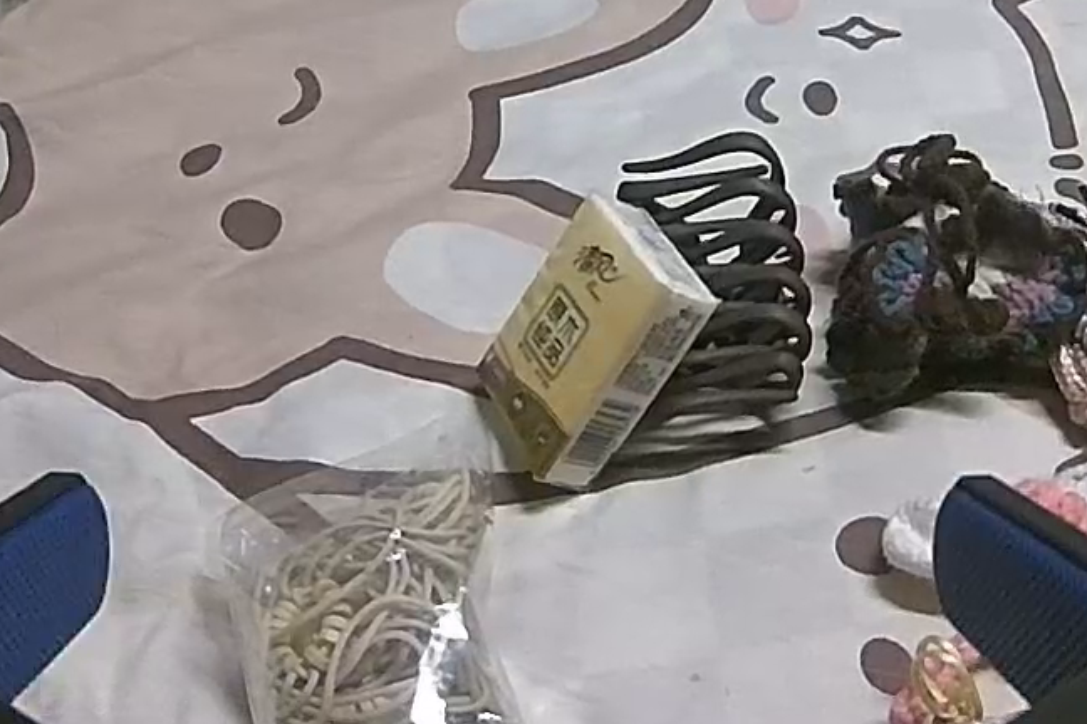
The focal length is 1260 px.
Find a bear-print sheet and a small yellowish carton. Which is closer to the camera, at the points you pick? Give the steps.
Bear-print sheet: pixel (249, 139), depth ≈ 52.7 cm
Small yellowish carton: pixel (611, 305), depth ≈ 36.5 cm
Compare the depths: 36.5 < 52.7
Answer: small yellowish carton
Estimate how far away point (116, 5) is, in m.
0.58
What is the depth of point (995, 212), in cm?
38.8
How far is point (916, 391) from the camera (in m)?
0.40
